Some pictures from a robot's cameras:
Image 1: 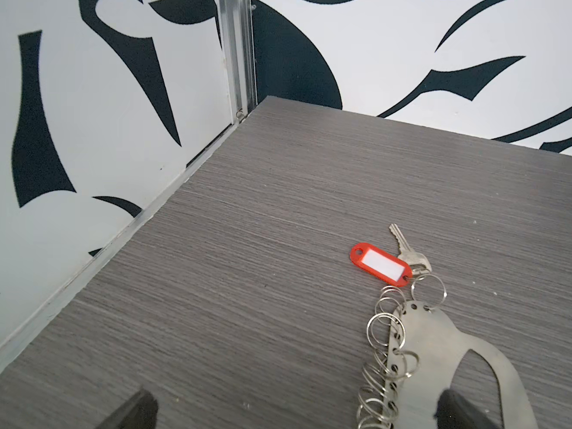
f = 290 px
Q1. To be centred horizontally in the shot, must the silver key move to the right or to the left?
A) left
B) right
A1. A) left

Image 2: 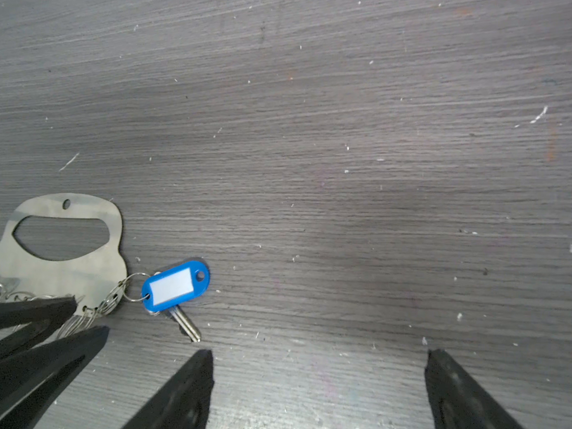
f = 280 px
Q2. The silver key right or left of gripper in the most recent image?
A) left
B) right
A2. A) left

